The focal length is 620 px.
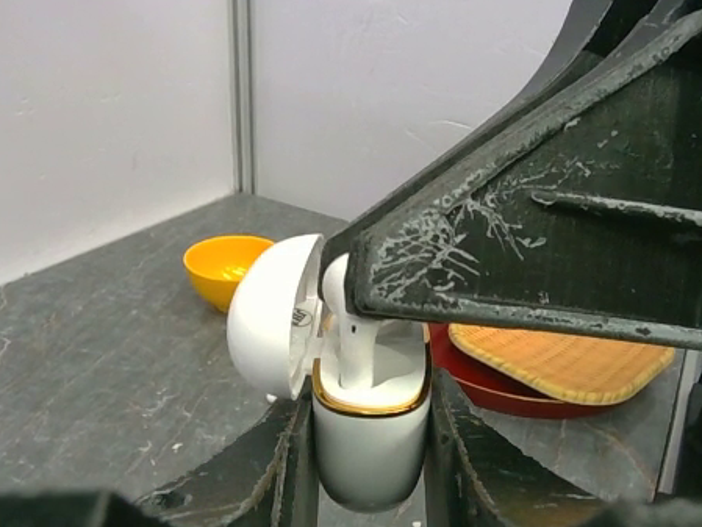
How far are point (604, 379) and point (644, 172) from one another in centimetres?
49.9

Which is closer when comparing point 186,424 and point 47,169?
point 186,424

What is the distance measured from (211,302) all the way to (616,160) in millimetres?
598

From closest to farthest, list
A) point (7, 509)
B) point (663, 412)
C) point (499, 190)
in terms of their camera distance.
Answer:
point (7, 509) < point (499, 190) < point (663, 412)

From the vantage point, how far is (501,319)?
105 millimetres

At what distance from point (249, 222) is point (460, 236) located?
0.838m

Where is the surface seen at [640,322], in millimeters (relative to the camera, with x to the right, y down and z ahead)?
(53, 11, 108)

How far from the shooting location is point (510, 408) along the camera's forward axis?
1.783ft

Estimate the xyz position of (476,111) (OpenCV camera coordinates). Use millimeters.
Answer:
(168, -202, 827)

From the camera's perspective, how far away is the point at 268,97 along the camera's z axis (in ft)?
3.290

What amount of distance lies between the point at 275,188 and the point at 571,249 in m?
0.964

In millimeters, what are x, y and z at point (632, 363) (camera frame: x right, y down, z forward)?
(277, 98, 583)

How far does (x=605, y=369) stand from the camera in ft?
1.902

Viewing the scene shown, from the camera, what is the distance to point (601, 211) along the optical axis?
0.109 m

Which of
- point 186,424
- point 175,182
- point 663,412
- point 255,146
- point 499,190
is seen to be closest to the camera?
point 499,190

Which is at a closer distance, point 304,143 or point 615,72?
point 615,72

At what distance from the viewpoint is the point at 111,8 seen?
78.7 cm

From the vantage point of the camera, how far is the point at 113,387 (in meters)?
0.559

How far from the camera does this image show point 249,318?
0.106 m

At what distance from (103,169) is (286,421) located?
80.9 cm

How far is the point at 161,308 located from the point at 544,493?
2.149 ft

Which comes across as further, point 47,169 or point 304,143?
point 304,143

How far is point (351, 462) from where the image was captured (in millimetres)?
107
